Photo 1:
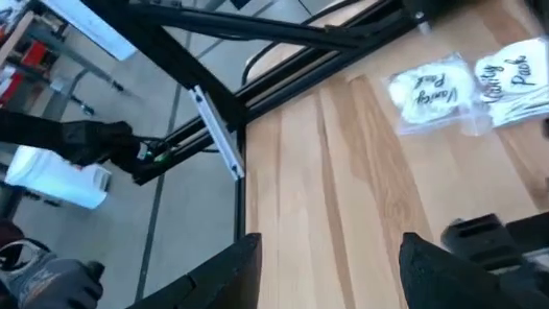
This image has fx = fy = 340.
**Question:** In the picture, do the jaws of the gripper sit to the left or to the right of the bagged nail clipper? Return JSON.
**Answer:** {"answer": "left"}

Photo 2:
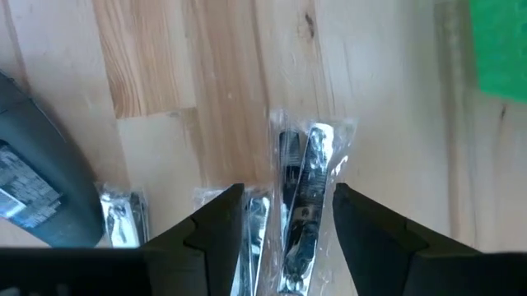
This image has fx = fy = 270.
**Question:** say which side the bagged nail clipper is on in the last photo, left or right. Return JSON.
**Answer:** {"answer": "left"}

